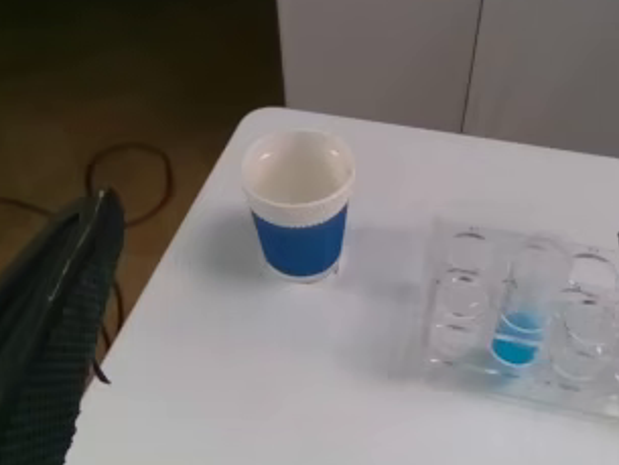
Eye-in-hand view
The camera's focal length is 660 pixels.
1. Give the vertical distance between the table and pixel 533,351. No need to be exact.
It's 4 centimetres up.
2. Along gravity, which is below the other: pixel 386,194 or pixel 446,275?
Pixel 386,194 is lower.
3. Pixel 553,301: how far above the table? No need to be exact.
It's 6 centimetres up.
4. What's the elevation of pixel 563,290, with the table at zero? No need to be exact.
Its height is 6 centimetres.
